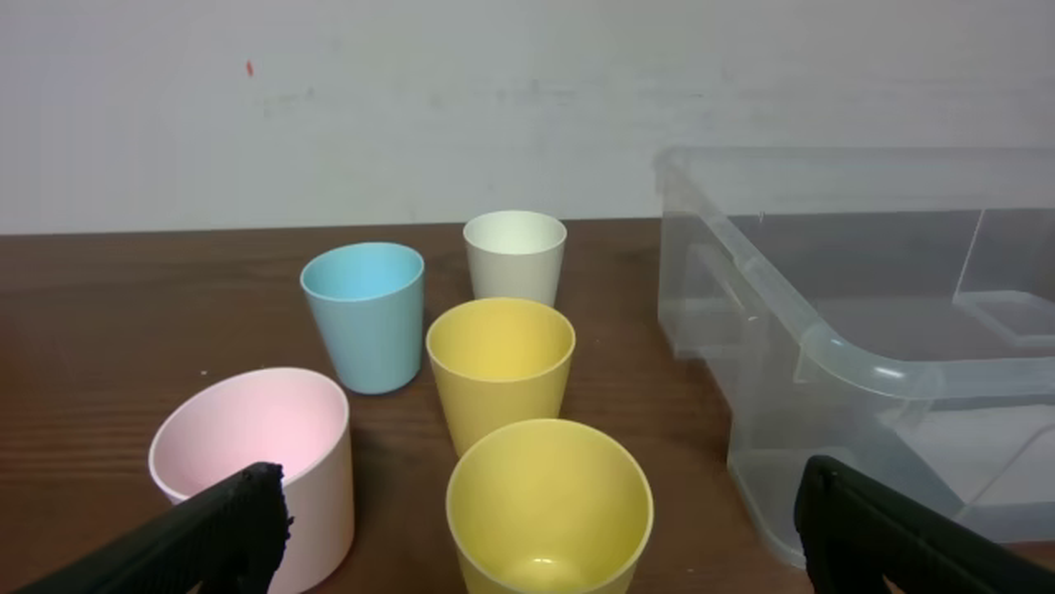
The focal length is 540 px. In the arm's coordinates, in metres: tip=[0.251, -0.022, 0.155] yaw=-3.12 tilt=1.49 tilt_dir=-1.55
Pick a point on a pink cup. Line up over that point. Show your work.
Pink cup: at (269, 414)
Spot straight below the gripper: below the picture
Offset right in the picture ≈ -0.122 m
Offset up in the picture ≈ 0.128 m
Picture right, in the arm's axes = (cos(yaw), sin(yaw)) = (cos(-3.12), sin(-3.12)) = (-1.000, -0.022)
Picture up, in the arm's axes = (-sin(yaw), cos(yaw)) = (0.022, -1.000)
Move = offset right × picture right + offset up × picture up = -0.122 × (-1.000, -0.022) + 0.128 × (0.022, -1.000) = (0.125, -0.125) m
Target = tip + move = (0.251, -0.022) + (0.125, -0.125) = (0.376, -0.147) m
Distance to move = √(0.125² + (-0.125)²) = 0.177 m
Already lined up (within 0.02 m)? 0.177 ≥ 0.02, so no
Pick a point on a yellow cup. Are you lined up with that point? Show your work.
Yellow cup: at (500, 340)
Spot straight below the gripper: below the picture
Offset right in the picture ≈ -0.014 m
Offset up in the picture ≈ 0.196 m
Picture right, in the arm's axes = (cos(yaw), sin(yaw)) = (cos(-3.12), sin(-3.12)) = (-1.000, -0.022)
Picture up, in the arm's axes = (-sin(yaw), cos(yaw)) = (0.022, -1.000)
Move = offset right × picture right + offset up × picture up = -0.014 × (-1.000, -0.022) + 0.196 × (0.022, -1.000) = (0.018, -0.196) m
Target = tip + move = (0.251, -0.022) + (0.018, -0.196) = (0.269, -0.218) m
Distance to move = √(0.018² + (-0.196)²) = 0.197 m
Lined up (within 0.02 m)? 0.197 ≥ 0.02, so no
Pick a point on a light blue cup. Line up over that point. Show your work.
Light blue cup: at (365, 279)
Spot straight below the gripper: below the picture
Offset right in the picture ≈ -0.110 m
Offset up in the picture ≈ 0.254 m
Picture right, in the arm's axes = (cos(yaw), sin(yaw)) = (cos(-3.12), sin(-3.12)) = (-1.000, -0.022)
Picture up, in the arm's axes = (-sin(yaw), cos(yaw)) = (0.022, -1.000)
Move = offset right × picture right + offset up × picture up = -0.110 × (-1.000, -0.022) + 0.254 × (0.022, -1.000) = (0.116, -0.252) m
Target = tip + move = (0.251, -0.022) + (0.116, -0.252) = (0.367, -0.274) m
Distance to move = √(0.116² + (-0.252)²) = 0.277 m
Already lined up (within 0.02 m)? 0.277 ≥ 0.02, so no
